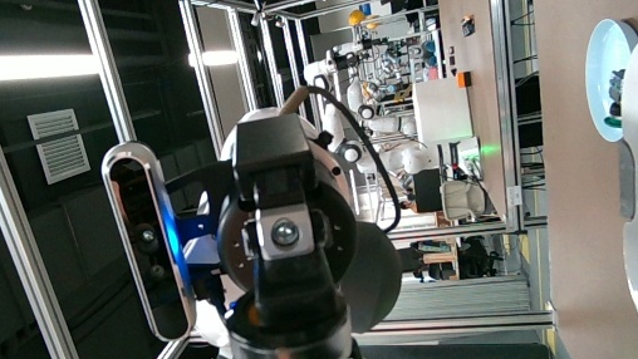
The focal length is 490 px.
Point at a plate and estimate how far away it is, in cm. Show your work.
Location: (612, 42)
Edges: (597, 133), (617, 20)
Span in the image = √((617 − 597)² + (133 − 20)²) = 115 px
Actual span ≈ 18.3 cm
Depth = focal length × actual span ÷ span in the image = 490 × 18.3 ÷ 115 = 78.0 cm
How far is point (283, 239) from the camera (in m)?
0.138
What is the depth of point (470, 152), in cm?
281.7
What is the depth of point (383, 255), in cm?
35.8
